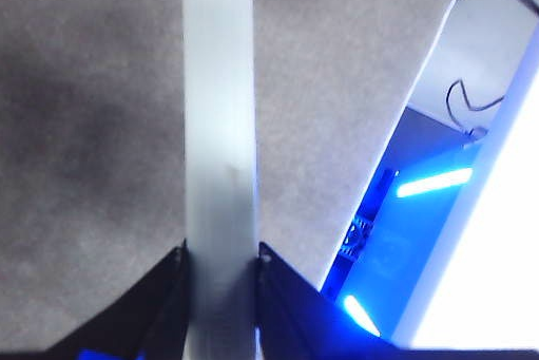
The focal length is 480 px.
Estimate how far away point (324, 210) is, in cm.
23.6
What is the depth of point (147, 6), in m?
0.241
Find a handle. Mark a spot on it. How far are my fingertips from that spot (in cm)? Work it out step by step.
Where the fingertips would meet: pixel (221, 259), depth ≈ 13.3 cm
Handle: pixel (216, 119), depth ≈ 11.4 cm
Ahead = object depth − fingertip depth = 11.4 − 13.3 = -1.9 cm
Right of the fingertips ≈ -0.1 cm
Down from the fingertips ≈ -3.7 cm
Straight-line distance = √(ahead² + right² + down²) = √((-1.9)² + (-0.1)² + (-3.7)²) = 4.2 cm
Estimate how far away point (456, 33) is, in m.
1.009
